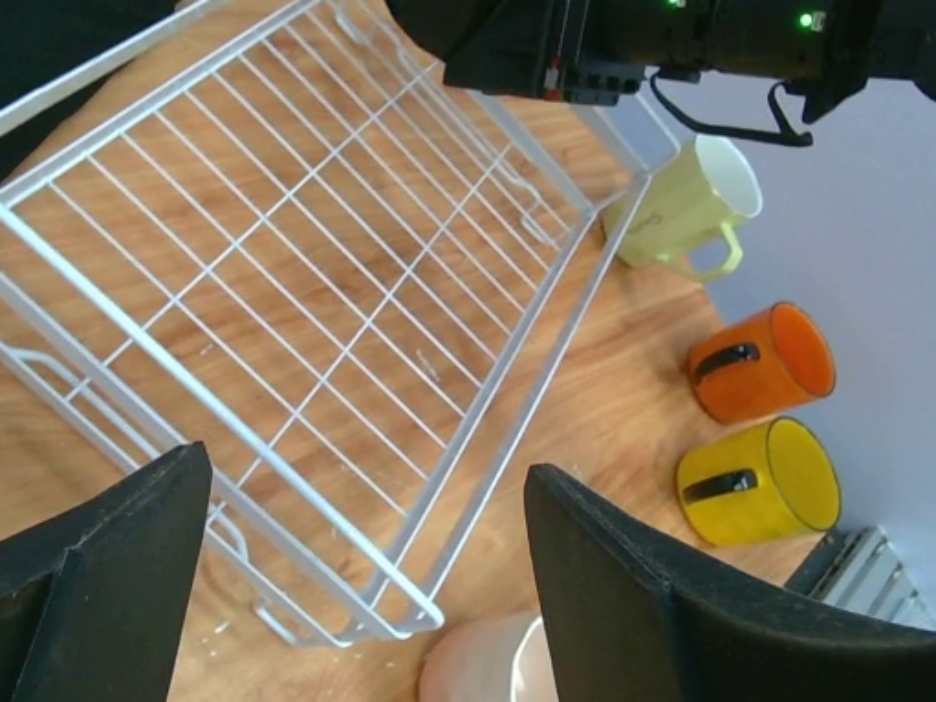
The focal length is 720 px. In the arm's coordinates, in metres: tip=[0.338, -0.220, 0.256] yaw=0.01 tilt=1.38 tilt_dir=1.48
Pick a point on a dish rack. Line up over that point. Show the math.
Dish rack: pixel (293, 264)
Going straight down, the gripper lands at: (123, 619)
Offset right in the image ≈ 0.066 m
Offset up in the image ≈ 0.227 m
Image right, in the arm's axes = (cos(yaw), sin(yaw)) = (cos(0.01), sin(0.01)) = (1.000, 0.010)
Image up, in the arm's axes = (-sin(yaw), cos(yaw)) = (-0.010, 1.000)
Move = offset right · image right + offset up · image up = 0.066 · (1.000, 0.010) + 0.227 · (-0.010, 1.000) = (0.064, 0.228) m
Goal = tip + move = (0.338, -0.220) + (0.064, 0.228) = (0.402, 0.008) m
Distance to move = √(0.064² + 0.228²) = 0.237 m
Lined up already (within 0.02 m)? 0.237 ≥ 0.02, so no
